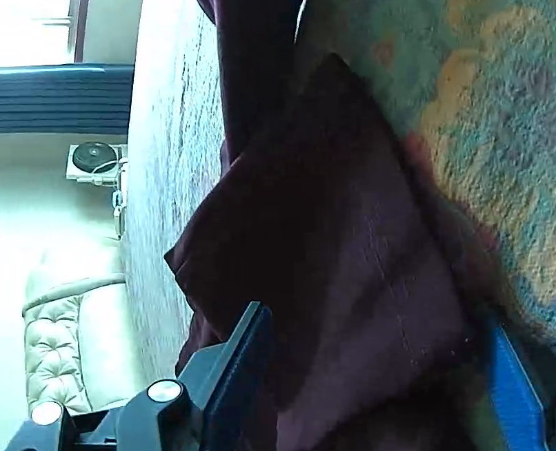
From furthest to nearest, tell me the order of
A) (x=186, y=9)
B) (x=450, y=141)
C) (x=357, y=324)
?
(x=186, y=9), (x=357, y=324), (x=450, y=141)

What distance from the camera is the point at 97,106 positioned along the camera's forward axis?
287.6cm

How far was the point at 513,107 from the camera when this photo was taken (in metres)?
0.084

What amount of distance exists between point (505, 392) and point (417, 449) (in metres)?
0.050

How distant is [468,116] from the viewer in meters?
0.099

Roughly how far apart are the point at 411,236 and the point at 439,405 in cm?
5.5

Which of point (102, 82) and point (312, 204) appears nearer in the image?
point (312, 204)

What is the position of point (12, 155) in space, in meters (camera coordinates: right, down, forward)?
(-2.178, -0.502, 2.950)

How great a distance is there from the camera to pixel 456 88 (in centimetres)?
10.1

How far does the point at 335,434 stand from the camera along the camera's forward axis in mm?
147

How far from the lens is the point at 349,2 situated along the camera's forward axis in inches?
5.64

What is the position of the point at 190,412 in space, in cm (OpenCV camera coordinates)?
(-1.9, 3.7, 7.9)

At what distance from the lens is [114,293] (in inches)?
72.28

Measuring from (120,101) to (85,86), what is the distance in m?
0.294

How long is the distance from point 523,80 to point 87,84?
10.475 feet

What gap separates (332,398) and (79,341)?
5.902 ft

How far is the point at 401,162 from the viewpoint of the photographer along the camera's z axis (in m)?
0.125

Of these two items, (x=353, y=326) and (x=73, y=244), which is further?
(x=73, y=244)

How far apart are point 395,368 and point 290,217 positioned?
0.232 feet

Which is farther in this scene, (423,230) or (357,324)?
(357,324)

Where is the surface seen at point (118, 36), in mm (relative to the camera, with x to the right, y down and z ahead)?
(-1214, -1318, 2754)

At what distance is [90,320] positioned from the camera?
5.672 feet

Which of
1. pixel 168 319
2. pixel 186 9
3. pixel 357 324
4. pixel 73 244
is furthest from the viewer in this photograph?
pixel 73 244
